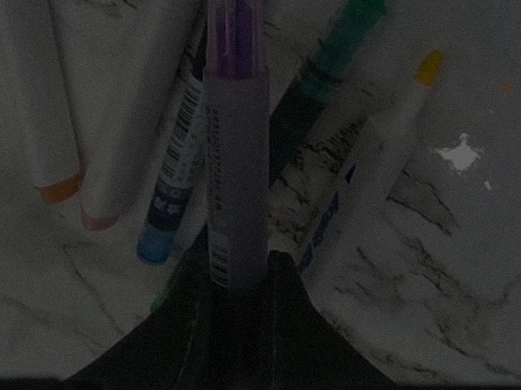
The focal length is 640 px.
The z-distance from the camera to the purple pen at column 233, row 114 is 102 mm.
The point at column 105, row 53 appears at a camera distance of 154 mm.
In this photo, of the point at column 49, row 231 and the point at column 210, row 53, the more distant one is the point at column 49, row 231.
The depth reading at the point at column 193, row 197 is 171 mm.
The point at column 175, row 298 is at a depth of 112 mm.
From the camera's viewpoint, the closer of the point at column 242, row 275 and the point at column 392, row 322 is the point at column 242, row 275.
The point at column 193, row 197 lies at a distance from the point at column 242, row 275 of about 57 mm.
